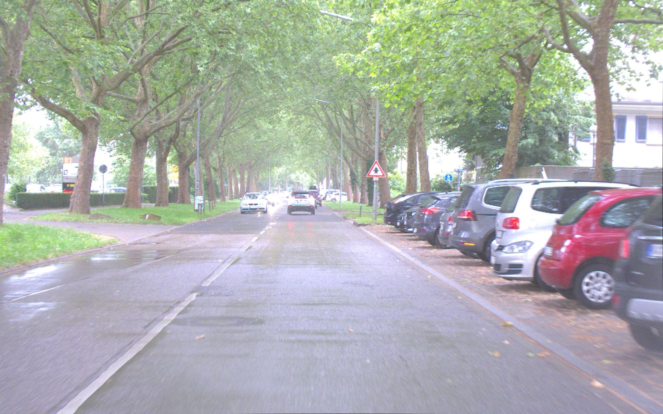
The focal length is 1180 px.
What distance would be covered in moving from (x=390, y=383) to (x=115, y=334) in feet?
14.4

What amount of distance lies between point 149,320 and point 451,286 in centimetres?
691

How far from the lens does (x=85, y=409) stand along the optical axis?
27.7 ft

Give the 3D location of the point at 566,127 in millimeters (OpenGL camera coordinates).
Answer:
(12285, 3894, -61406)

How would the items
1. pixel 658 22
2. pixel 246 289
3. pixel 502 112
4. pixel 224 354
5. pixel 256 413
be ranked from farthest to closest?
pixel 502 112 > pixel 658 22 > pixel 246 289 > pixel 224 354 > pixel 256 413

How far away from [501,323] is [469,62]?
841 inches

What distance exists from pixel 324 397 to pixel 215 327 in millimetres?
4586

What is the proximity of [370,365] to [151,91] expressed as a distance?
5685 centimetres

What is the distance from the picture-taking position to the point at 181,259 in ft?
89.6

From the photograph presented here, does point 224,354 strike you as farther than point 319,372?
Yes

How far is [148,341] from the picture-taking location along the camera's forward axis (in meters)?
12.4

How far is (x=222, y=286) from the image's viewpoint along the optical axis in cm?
1944

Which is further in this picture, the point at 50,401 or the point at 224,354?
the point at 224,354

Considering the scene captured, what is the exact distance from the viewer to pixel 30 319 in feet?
47.6

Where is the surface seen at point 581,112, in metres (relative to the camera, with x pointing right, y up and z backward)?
(13.52, 4.83, -63.44)

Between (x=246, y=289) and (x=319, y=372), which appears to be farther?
(x=246, y=289)

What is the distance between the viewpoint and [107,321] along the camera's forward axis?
1451 cm

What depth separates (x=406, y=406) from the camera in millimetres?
8684

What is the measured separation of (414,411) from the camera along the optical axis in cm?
846

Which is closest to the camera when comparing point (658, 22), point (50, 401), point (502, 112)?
point (50, 401)

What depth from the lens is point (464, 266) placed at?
2495 centimetres

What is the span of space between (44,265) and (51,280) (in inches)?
152

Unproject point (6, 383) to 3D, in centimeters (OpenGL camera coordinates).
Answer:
(-264, -147, -966)
